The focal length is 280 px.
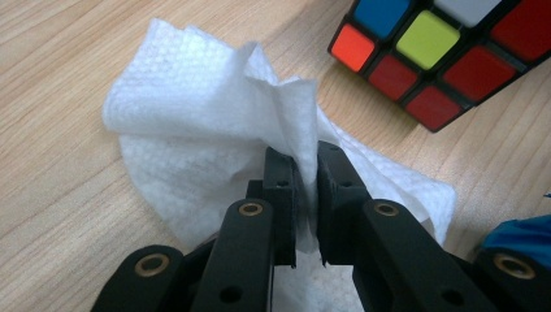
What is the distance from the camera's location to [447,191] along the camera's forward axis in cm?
10.9

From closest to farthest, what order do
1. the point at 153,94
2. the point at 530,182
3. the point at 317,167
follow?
the point at 317,167, the point at 153,94, the point at 530,182

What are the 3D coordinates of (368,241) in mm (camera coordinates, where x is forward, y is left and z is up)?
(60, -20, -18)

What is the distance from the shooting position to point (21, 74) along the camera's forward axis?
118mm

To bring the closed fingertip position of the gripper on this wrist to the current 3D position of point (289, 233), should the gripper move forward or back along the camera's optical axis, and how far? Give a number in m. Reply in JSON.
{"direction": "back", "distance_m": 0.046}

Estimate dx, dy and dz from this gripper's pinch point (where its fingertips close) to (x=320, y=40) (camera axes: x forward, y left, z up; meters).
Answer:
(0.021, -0.012, 0.063)

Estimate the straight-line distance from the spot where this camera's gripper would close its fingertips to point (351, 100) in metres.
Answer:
0.043

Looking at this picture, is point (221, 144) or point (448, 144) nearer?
point (221, 144)

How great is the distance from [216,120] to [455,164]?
0.341 ft

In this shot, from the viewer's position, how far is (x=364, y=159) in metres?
0.106

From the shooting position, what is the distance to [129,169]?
4.15 inches

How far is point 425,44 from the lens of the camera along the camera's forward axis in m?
0.093

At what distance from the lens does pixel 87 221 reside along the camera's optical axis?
10.4 cm

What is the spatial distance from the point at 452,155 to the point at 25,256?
0.568 feet

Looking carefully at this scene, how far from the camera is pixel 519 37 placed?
0.076m

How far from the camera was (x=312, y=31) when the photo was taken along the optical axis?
136 millimetres

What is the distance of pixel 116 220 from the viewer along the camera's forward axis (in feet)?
0.346

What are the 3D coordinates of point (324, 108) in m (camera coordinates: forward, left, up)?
(0.125, -0.022, 0.021)

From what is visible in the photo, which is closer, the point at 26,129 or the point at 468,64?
the point at 468,64

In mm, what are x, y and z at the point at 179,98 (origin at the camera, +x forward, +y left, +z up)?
(103, 35, 21)

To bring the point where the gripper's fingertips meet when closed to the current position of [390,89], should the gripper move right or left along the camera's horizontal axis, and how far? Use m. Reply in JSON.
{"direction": "right", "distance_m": 0.037}

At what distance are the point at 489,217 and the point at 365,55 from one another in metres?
0.086

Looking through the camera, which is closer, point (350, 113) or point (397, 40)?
point (397, 40)

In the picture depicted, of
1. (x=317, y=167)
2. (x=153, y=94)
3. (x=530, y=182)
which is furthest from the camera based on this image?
(x=530, y=182)

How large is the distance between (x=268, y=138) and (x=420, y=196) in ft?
0.198

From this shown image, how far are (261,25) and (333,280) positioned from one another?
11.6 cm
